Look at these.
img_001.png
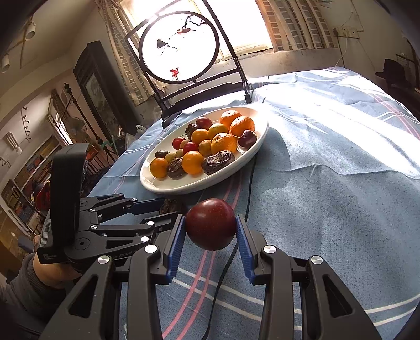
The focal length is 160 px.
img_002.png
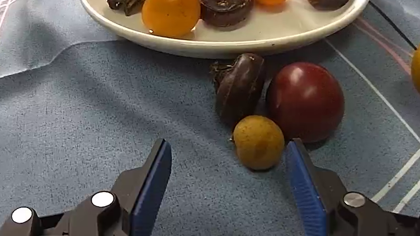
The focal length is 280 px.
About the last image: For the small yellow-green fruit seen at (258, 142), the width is 0.9 inches.
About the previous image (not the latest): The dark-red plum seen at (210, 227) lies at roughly 4.3 inches from the camera.
